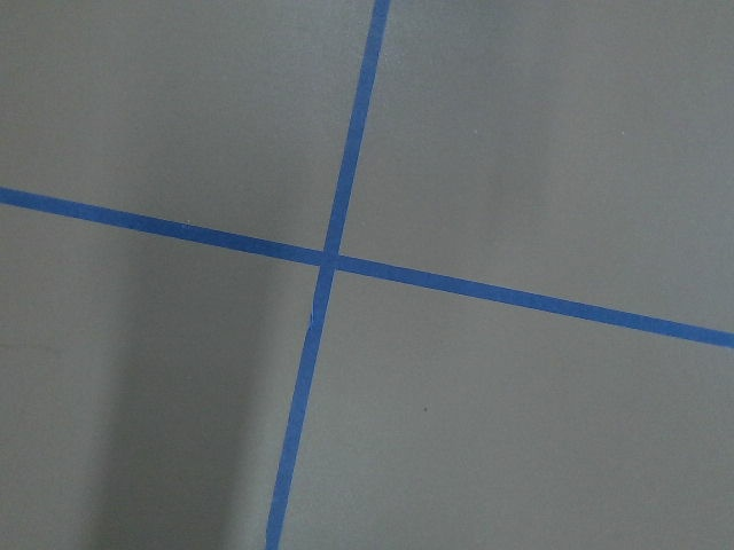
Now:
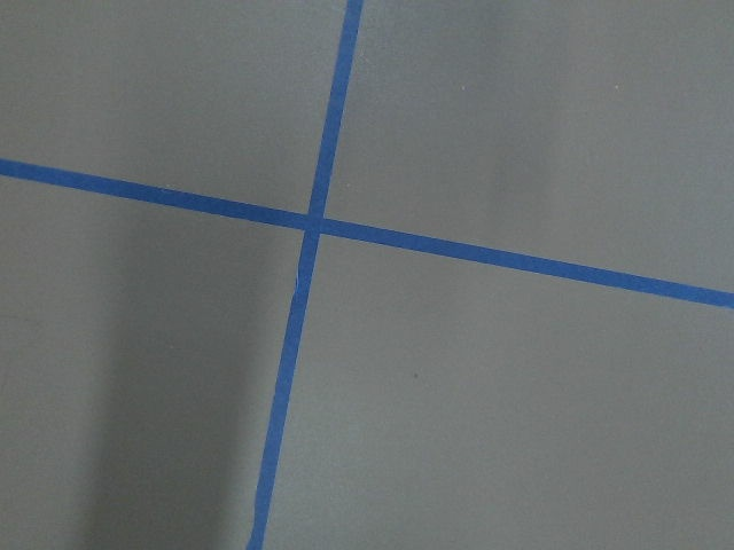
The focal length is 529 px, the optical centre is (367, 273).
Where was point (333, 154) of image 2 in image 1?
[349, 193]
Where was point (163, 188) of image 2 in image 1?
[184, 223]
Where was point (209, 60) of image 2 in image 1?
[231, 100]
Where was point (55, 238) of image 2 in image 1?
[77, 271]
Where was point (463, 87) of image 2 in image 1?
[475, 131]
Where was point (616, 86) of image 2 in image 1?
[621, 132]
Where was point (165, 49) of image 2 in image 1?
[189, 90]
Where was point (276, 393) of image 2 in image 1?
[290, 424]
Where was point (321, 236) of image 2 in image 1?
[336, 272]
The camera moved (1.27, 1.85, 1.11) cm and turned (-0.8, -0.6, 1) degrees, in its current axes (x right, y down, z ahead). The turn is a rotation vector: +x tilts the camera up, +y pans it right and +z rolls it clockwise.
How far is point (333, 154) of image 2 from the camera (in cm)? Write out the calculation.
Match in image 1: (349, 193)
Lens distortion: small
Without the rotation = (349, 193) rotated by (0.8, 0.6, -1) degrees = (353, 186)
Disparity in y = 186 - 154 = 32 px
Pixels from centre = 186 - 273 = -87 px
Depth = (focal length · move down - pixels from centre · move ahead) / disparity = (529 · 1.85 - (-87) · 1.11) / 32 = (978.65 - (-96.57)) / 32 = 1075.22 / 32 = 33.6 cm
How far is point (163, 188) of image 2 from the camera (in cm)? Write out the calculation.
Match in image 1: (184, 223)
Lens distortion: small
Without the rotation = (184, 223) rotated by (0.8, 0.6, -1) degrees = (189, 219)
Disparity in y = 219 - 188 = 31 px
Pixels from centre = 219 - 273 = -54 px
Depth = (focal length · move down - pixels from centre · move ahead) / disparity = (529 · 1.85 - (-54) · 1.11) / 31 = (978.65 - (-59.94)) / 31 = 1038.59 / 31 = 33.5 cm
